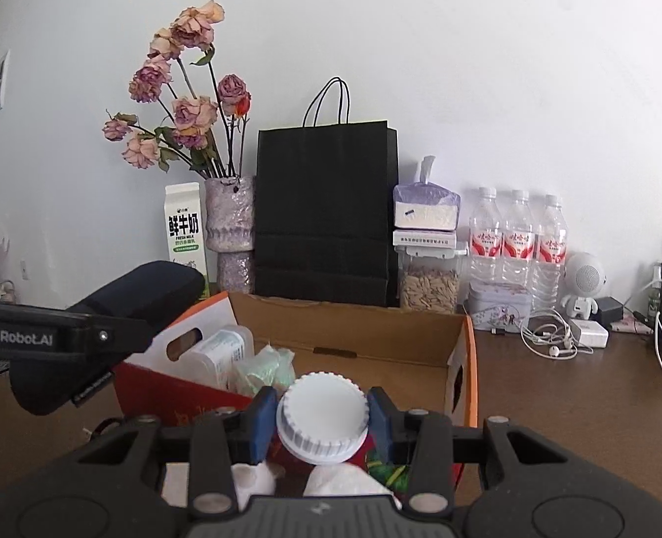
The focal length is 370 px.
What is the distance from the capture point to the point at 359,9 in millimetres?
628

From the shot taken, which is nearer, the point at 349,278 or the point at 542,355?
the point at 542,355

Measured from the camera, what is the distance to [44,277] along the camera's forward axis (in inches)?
46.88

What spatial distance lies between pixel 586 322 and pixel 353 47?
66.8cm

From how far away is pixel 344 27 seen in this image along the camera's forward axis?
0.648 metres

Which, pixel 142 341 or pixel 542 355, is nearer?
pixel 142 341

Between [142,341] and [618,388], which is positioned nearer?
[142,341]

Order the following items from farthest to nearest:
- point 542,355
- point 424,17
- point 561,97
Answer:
point 424,17 > point 561,97 > point 542,355

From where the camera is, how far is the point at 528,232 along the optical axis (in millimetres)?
582

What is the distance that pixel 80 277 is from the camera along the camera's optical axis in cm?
108.7

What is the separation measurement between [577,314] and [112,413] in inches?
29.05

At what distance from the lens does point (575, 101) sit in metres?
0.532

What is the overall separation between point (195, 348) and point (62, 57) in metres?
1.403

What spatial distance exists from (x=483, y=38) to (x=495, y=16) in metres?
0.064

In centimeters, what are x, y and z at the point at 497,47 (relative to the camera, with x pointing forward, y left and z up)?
(56.1, -31.8, 43.4)

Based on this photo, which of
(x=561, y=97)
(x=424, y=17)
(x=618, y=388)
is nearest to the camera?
(x=618, y=388)

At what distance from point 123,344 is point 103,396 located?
29.4 centimetres

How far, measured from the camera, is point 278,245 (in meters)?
0.675

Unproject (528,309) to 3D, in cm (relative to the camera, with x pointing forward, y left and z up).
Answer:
(52.8, -31.9, -5.8)

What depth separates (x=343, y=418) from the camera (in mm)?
124

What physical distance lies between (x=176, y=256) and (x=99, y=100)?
0.712m

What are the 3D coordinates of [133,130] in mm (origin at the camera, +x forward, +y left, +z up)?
(714, 445, 329)

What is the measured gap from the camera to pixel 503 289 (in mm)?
554
